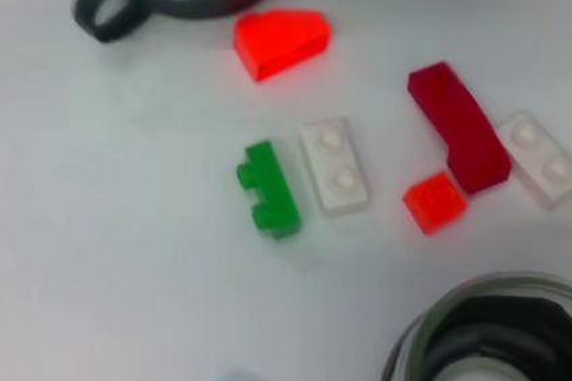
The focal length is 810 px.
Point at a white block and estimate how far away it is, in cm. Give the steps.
Location: (548, 172)
Edges: (503, 124), (569, 193)
Apparent size = √((569 - 503)² + (193 - 124)²) = 95 px
Physical size ≈ 3.2 cm
Distance from the camera = focal length · physical size / apparent size = 810 · 3.2 / 95 = 27.3 cm
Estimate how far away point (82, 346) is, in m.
0.266
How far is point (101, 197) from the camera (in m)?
0.287
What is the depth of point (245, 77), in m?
0.309
